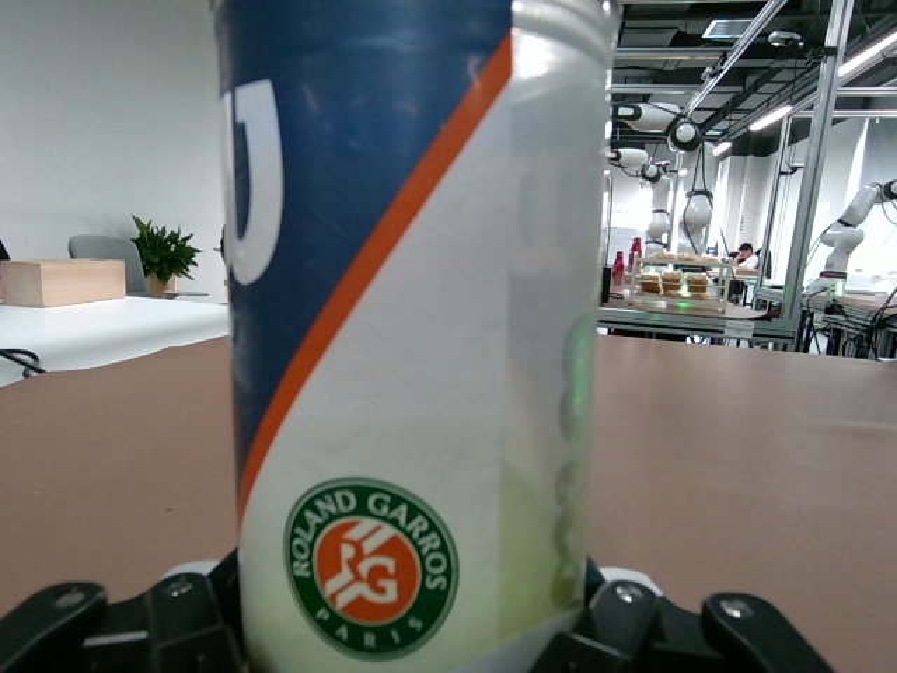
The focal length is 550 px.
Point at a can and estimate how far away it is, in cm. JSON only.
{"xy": [415, 161], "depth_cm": 7.8}
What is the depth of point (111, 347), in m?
0.812
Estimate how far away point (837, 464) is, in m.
0.473
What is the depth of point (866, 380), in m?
0.829
